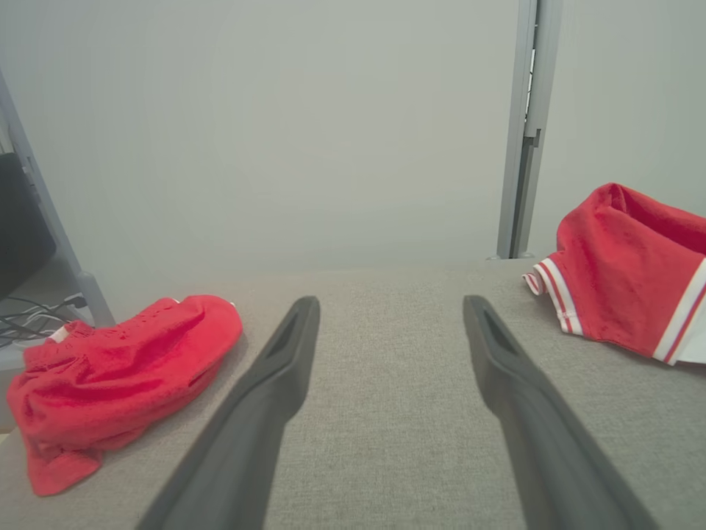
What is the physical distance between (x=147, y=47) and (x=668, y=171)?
103.2 cm

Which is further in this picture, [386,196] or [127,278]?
[127,278]

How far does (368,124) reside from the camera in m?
0.705

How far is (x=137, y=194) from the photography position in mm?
821

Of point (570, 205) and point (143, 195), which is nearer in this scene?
point (570, 205)

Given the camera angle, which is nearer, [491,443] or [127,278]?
[491,443]

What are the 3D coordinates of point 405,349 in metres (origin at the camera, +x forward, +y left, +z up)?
(0.304, -0.045, -0.073)

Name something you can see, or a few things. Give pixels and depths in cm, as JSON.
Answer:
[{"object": "garment", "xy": [626, 280], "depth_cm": 26.5}]

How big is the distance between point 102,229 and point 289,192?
0.441m

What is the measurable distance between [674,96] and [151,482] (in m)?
0.943

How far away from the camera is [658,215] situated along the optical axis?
304mm

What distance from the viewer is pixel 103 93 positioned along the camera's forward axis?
0.739m

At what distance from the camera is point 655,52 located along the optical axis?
588 millimetres

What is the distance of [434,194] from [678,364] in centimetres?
55.7

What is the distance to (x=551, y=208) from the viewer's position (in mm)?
735

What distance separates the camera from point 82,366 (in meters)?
0.258

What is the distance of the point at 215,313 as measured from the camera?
34.7 centimetres

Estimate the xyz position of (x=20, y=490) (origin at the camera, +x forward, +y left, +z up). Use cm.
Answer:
(24.0, 21.6, -14.6)
